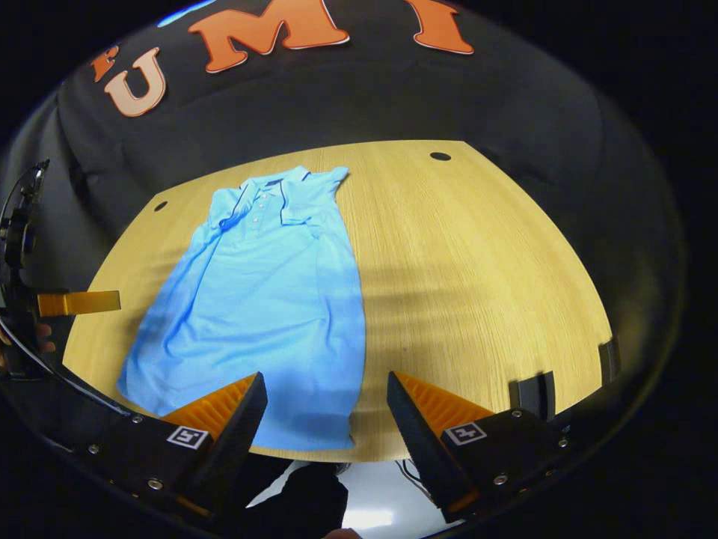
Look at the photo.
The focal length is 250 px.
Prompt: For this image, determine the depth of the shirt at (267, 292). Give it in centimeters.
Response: Approx. 28.0 centimeters

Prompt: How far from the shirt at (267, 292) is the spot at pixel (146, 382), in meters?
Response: Approx. 0.229 meters

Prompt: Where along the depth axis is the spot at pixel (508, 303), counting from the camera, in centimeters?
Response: Approx. 24.7 centimeters

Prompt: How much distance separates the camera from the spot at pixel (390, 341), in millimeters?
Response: Approx. 234 millimeters

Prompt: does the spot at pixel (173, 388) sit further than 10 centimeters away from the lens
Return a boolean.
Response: True

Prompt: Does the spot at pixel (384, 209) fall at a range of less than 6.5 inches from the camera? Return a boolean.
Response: False

